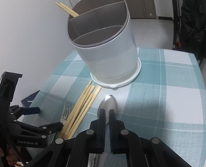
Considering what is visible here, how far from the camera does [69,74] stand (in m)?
0.290

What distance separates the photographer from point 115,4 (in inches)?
5.05

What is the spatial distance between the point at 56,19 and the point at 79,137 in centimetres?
120.8

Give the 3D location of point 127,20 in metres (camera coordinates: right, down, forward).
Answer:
(0.032, -0.087, 0.114)

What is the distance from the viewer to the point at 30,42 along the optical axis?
701 millimetres

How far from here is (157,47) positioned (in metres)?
0.937

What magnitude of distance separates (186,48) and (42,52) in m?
1.134

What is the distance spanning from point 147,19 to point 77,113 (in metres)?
2.417

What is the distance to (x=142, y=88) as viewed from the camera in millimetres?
179

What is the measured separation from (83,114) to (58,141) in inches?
4.71

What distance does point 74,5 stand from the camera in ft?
3.222

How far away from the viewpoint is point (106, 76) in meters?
0.180

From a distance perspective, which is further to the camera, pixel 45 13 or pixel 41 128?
pixel 45 13

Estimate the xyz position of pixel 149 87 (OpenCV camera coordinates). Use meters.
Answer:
(0.088, 0.007, 0.176)

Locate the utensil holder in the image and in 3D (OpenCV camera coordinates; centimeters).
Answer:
(104, 47), at (0.2, -4.9, 12.8)

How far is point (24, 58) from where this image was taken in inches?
27.08

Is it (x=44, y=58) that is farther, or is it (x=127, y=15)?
(x=44, y=58)

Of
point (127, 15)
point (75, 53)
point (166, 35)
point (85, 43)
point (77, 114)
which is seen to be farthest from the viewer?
point (166, 35)
